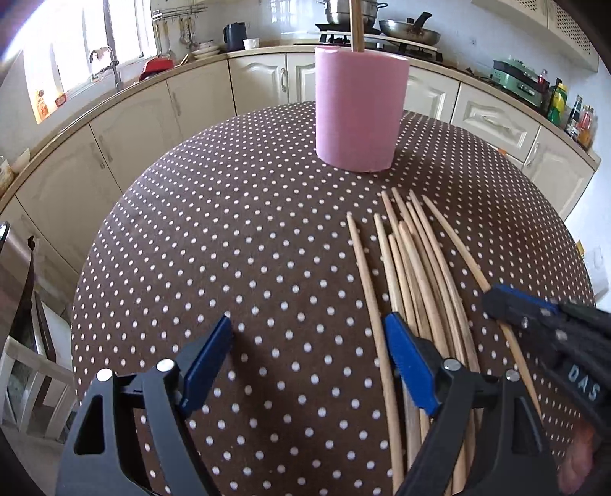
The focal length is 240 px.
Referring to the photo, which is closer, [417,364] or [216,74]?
[417,364]

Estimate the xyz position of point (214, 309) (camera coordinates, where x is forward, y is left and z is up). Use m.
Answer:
(0.127, 0.055, -0.031)

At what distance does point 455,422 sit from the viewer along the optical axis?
4.3 centimetres

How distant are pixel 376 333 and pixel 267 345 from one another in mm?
57

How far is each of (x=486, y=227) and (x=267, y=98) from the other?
4.377ft

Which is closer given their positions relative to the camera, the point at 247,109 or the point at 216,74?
the point at 216,74

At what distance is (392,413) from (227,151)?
0.277 meters

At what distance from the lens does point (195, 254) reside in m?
0.152

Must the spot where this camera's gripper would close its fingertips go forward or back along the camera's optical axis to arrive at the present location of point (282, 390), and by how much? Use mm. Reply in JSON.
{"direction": "back", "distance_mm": 30}

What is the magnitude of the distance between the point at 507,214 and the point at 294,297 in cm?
23.1

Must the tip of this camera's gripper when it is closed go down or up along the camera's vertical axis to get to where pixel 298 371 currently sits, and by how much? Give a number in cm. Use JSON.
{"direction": "down", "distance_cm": 2.2}

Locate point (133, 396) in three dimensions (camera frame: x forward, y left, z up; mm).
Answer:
(53, 61, -49)

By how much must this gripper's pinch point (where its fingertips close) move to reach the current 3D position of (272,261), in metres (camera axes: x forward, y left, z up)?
(0.017, 0.022, 0.031)

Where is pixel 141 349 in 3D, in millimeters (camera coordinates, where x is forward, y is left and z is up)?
(109, 101, -57)

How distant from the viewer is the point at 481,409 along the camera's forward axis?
81 mm

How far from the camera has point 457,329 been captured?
10.8 cm

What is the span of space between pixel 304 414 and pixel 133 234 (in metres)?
0.193

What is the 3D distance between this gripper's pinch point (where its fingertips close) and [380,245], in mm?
68

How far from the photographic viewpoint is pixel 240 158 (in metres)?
0.226

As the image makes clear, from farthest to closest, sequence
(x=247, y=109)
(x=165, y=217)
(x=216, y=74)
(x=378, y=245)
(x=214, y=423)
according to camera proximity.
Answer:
(x=247, y=109), (x=216, y=74), (x=165, y=217), (x=378, y=245), (x=214, y=423)

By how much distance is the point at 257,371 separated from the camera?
0.107 meters

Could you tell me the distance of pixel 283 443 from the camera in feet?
0.277

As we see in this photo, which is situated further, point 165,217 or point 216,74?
point 216,74

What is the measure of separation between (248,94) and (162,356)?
4.775 feet

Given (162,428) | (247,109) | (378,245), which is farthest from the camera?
(247,109)

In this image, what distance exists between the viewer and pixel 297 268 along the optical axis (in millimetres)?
145

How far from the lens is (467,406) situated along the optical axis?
4.7 centimetres
